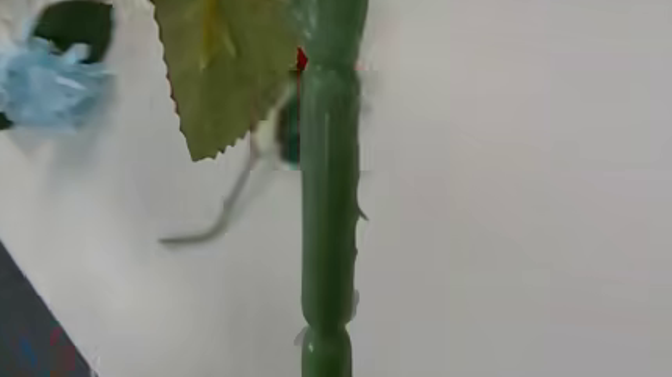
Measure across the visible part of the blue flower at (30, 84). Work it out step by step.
Real span ≈ 10.1 cm
Edges: (24, 124), (38, 39)
Span in pixels = √((38 - 24)² + (124 - 39)²) = 86 px
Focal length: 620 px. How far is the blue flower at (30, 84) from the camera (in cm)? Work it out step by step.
Distance from the camera = focal length × real span / span in pixels = 620 × 10.1 / 86 = 72.8 cm
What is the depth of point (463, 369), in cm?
43.3
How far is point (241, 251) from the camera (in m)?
0.573
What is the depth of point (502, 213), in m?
0.433
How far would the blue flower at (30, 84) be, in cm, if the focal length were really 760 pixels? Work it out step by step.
Distance from the camera = focal length × real span / span in pixels = 760 × 10.1 / 86 = 89.3 cm
